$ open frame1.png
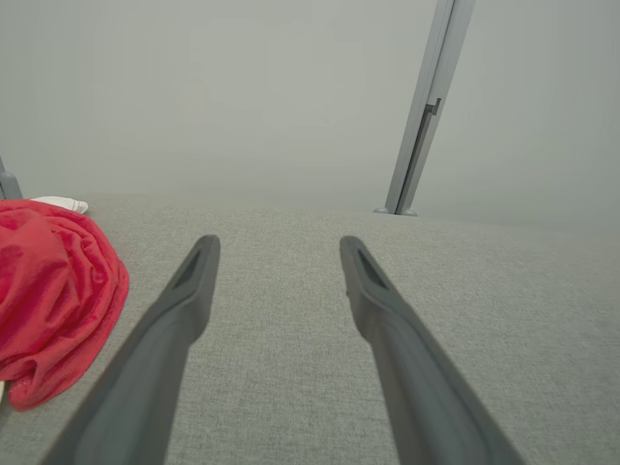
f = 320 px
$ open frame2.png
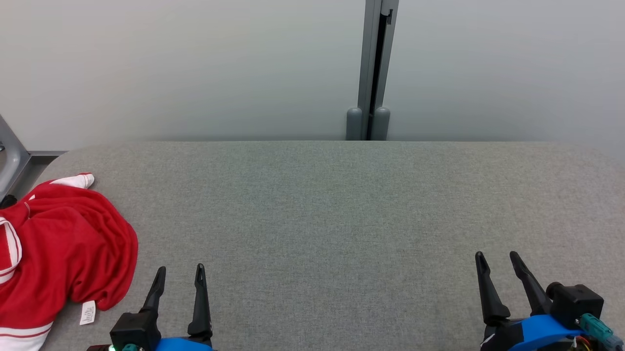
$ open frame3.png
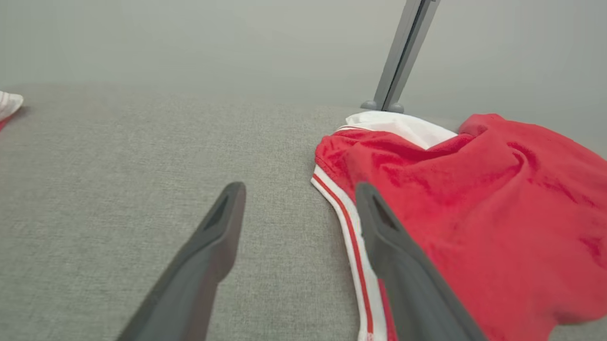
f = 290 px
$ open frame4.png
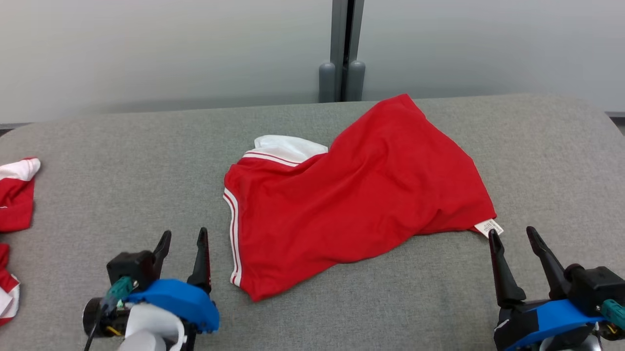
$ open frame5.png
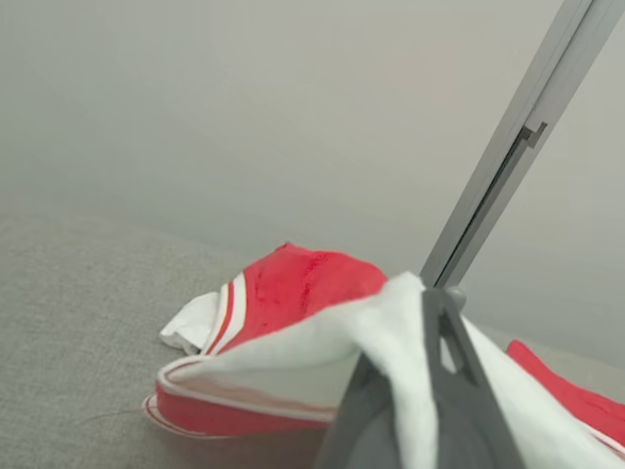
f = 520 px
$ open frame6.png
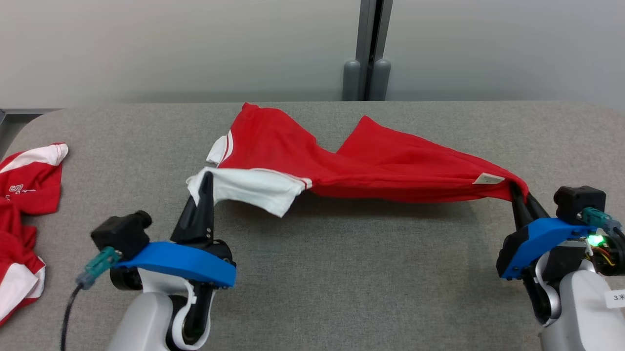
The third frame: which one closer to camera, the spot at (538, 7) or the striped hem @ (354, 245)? The striped hem @ (354, 245) is nearer the lens.
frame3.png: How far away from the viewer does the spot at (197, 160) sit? Around 0.271 m.
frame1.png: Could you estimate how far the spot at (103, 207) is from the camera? It's roughly 0.414 m from the lens.
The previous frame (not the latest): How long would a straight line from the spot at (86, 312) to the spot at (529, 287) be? Just about 0.614 m.
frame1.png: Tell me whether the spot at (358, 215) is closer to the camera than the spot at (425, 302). no
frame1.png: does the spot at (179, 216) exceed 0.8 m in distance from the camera no
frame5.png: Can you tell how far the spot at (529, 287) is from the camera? About 0.736 m.
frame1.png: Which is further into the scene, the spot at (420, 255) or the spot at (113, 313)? the spot at (420, 255)
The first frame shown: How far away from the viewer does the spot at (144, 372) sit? Depth: 0.061 m.
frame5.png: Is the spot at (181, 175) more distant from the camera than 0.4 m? yes
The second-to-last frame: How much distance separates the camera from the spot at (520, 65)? That's 0.587 m.
